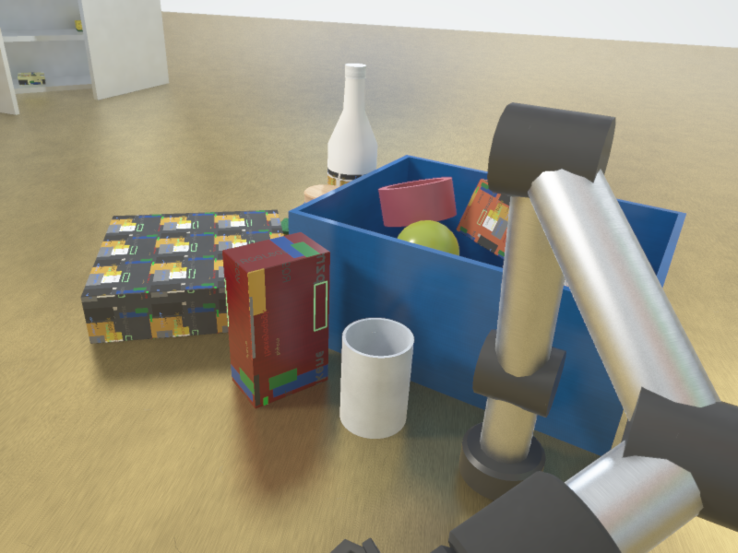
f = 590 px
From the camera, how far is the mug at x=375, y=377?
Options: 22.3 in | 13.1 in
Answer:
22.3 in
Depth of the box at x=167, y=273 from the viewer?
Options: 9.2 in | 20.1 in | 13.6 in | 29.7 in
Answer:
29.7 in
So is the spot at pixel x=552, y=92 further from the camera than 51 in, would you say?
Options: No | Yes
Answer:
Yes
